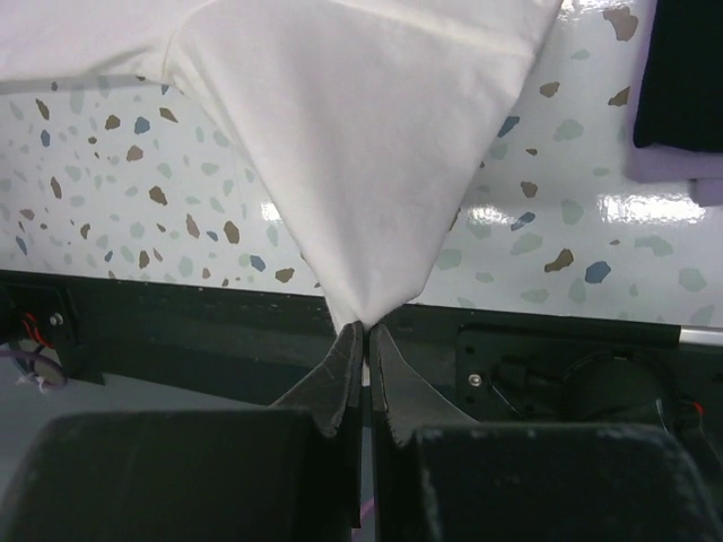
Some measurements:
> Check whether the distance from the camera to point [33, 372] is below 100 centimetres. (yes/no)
Yes
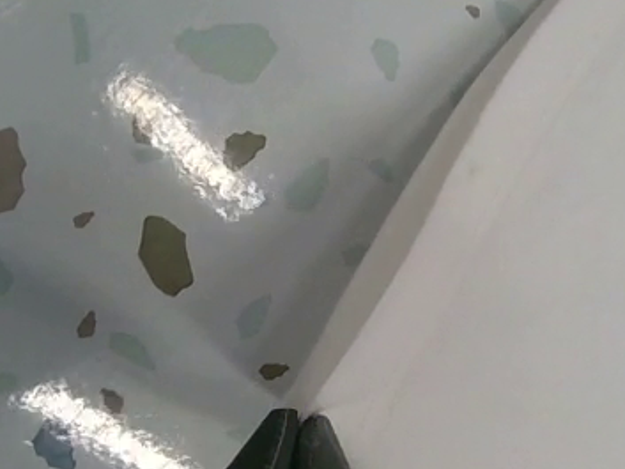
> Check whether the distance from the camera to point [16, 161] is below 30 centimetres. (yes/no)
Yes
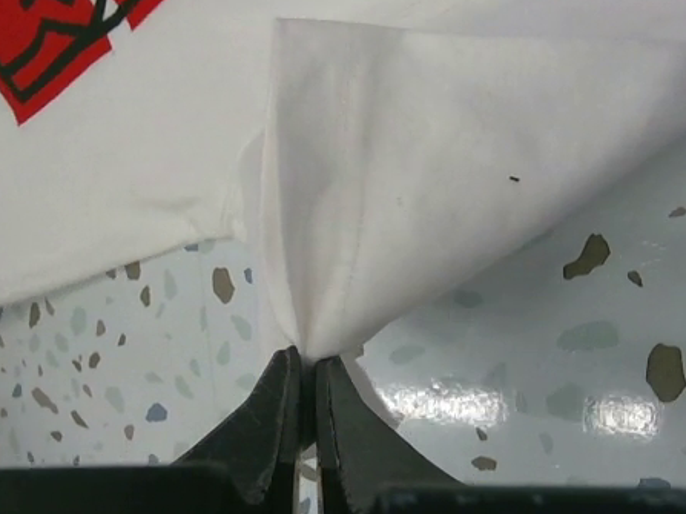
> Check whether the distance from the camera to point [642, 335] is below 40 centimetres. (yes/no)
Yes
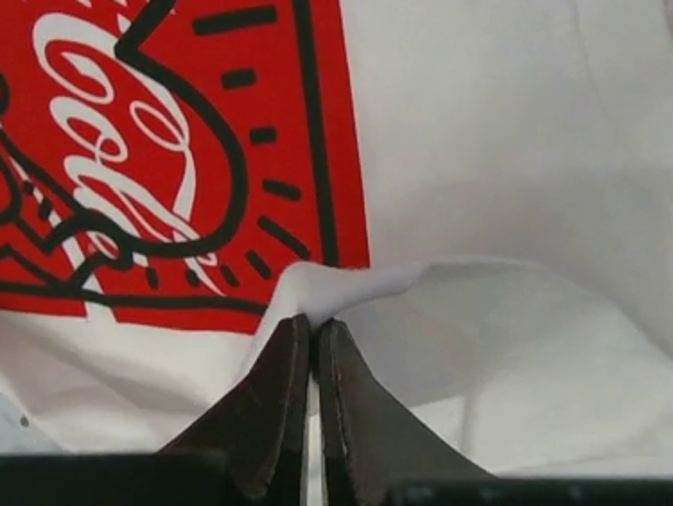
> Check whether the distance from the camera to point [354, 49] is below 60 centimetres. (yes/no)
Yes
